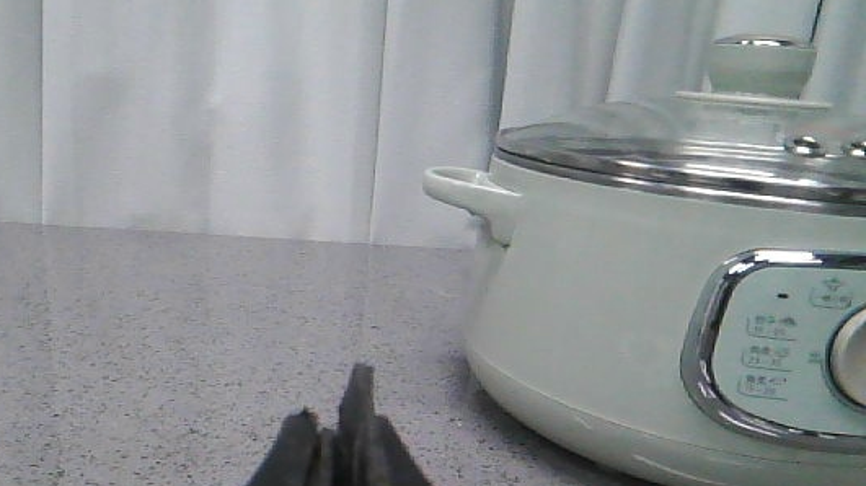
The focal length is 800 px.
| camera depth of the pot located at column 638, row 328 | 0.314 m |
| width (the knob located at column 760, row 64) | 0.025 m |
